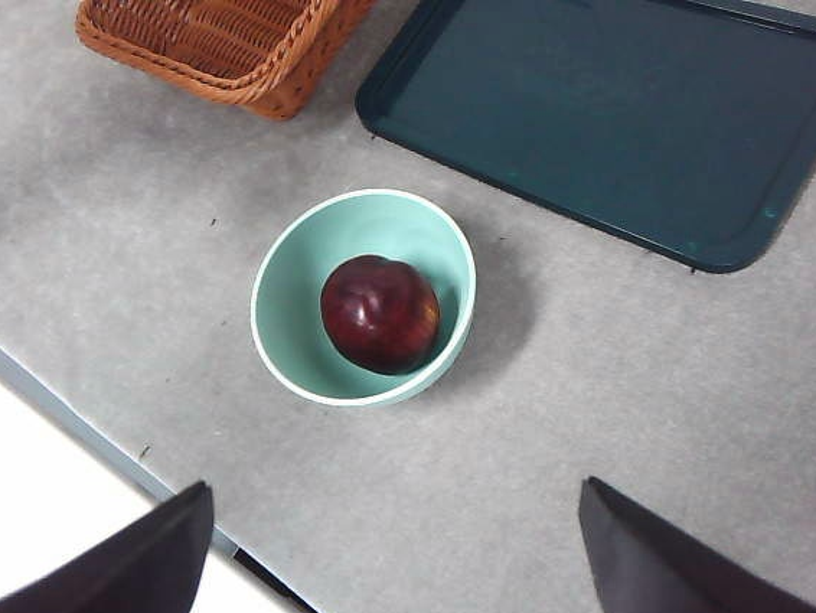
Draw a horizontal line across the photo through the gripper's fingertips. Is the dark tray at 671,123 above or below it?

above

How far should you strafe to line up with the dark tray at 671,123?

6.1 inches right

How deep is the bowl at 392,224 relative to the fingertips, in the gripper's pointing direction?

roughly 10.2 inches

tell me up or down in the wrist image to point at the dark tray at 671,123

up

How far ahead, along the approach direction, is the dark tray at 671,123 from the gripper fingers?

roughly 11.3 inches

